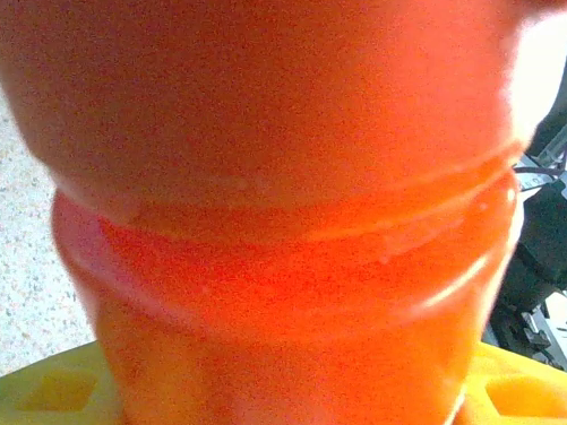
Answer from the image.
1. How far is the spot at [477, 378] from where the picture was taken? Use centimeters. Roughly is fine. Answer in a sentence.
The range from the camera to the spot at [477, 378] is 7 cm.
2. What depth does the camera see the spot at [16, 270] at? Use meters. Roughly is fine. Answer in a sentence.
The estimated depth of the spot at [16, 270] from the camera is 0.36 m.
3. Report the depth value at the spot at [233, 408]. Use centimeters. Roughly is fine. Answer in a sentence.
The camera sees the spot at [233, 408] at a depth of 5 cm.
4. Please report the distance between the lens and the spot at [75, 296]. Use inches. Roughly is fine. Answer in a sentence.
The distance from the camera to the spot at [75, 296] is 14 in.
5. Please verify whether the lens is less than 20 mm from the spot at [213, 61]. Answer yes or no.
No.
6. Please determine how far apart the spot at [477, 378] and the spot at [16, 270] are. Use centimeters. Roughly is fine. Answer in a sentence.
A straight line from the spot at [477, 378] to the spot at [16, 270] would be 38 cm long.
